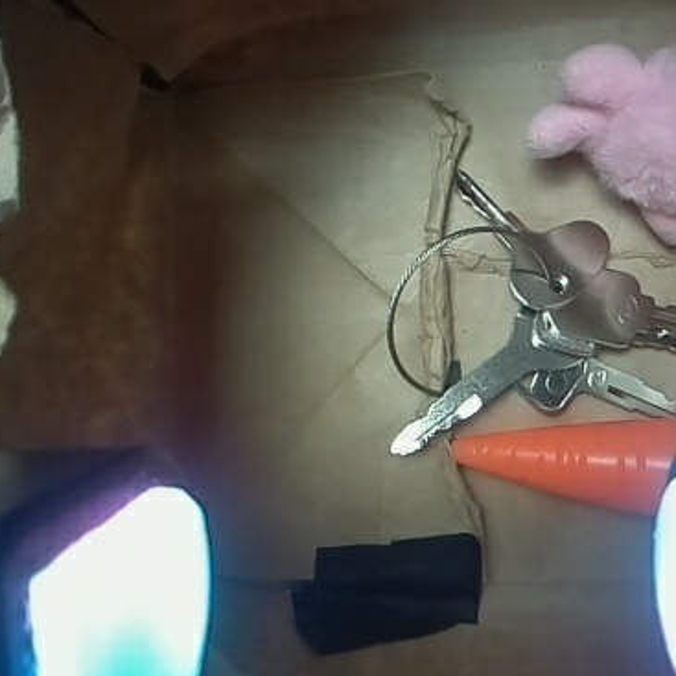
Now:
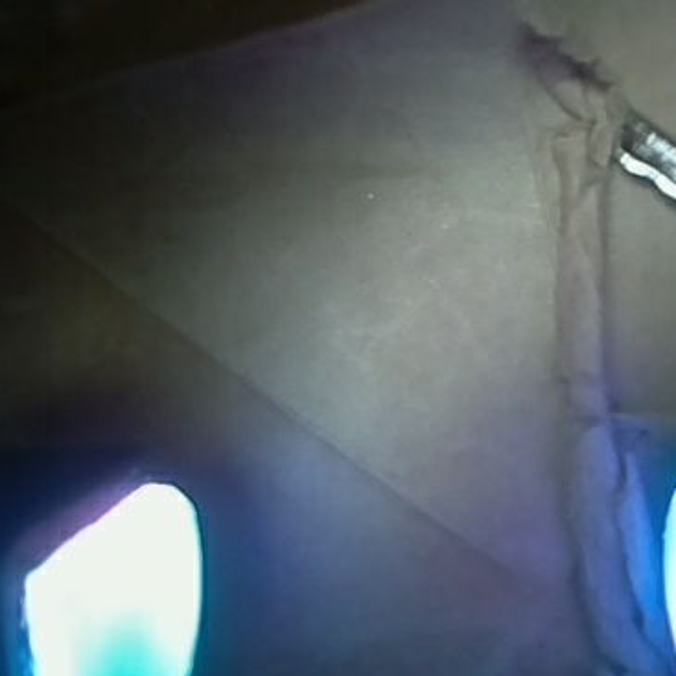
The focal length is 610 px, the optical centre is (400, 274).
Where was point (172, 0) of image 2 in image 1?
[293, 55]
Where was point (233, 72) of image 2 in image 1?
[316, 91]
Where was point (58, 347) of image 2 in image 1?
[224, 194]
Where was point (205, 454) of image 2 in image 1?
[282, 244]
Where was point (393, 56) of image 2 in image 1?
[382, 96]
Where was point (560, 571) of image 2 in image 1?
[413, 302]
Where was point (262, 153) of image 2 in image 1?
[323, 127]
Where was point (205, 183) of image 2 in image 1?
[298, 135]
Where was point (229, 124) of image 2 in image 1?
[311, 113]
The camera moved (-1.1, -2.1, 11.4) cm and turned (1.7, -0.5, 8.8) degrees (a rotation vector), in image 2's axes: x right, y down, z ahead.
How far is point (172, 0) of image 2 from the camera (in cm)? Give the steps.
In image 1: (293, 55)
Lens distortion: too large to triangulate
Depth by eye: about 8.2 cm
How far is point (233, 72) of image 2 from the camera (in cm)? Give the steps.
In image 1: (316, 91)
Lens distortion: small
With the camera's turn undone = (316, 91) rotated by (-1.7, 0.5, -8.8) degrees = (297, 125)
Disparity in x = 297 - 233 = 64 px
Pixels from centre = 297 - 400 = -103 px
Depth = (focal length * move right - pixels from centre * move ahead) / disparity = (610 * (-1.1) - (-103) * 11.4) / 64 = (-671 - (-1174.2)) / 64 = 503.2 / 64 = 7.9 cm
